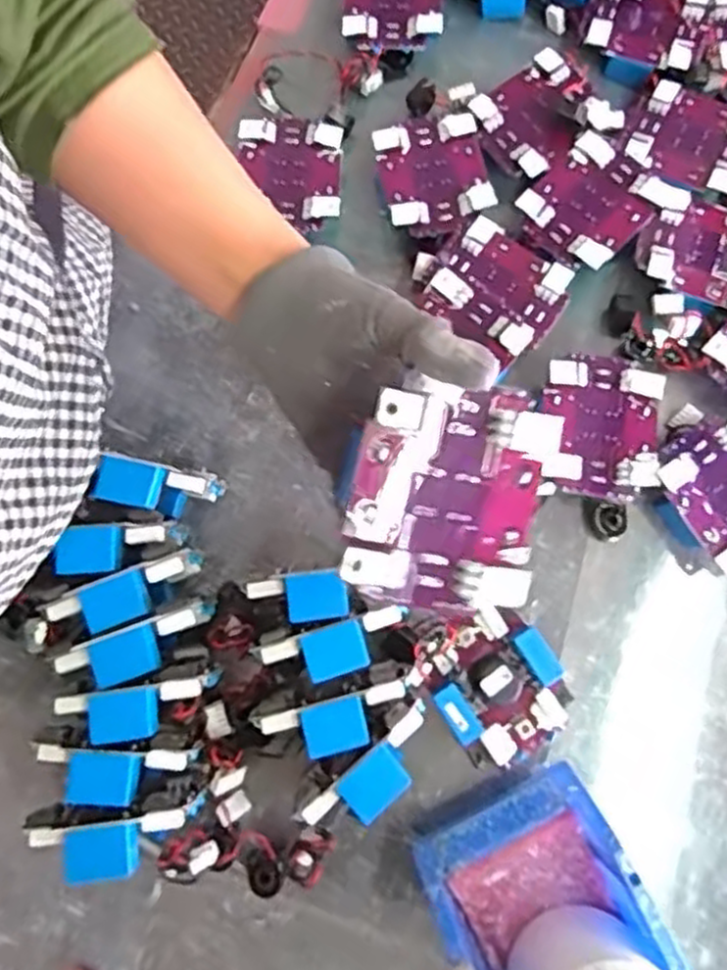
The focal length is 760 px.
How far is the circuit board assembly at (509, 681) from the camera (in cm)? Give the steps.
Edges: (499, 611), (499, 769)
Actual size ~ 10.5 cm
Size in pixels = 769 - 611 = 158 px
Depth = focal length * actual size / size in pixels = 760 * 10.5 / 158 = 50.5 cm
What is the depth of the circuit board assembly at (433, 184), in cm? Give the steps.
Edges: (413, 120), (446, 237)
Actual size ~ 9.7 cm
Size in pixels = sqrt((446 - 413)**2 + (237 - 120)**2) = 122 px
Depth = focal length * actual size / size in pixels = 760 * 9.7 / 122 = 60.4 cm
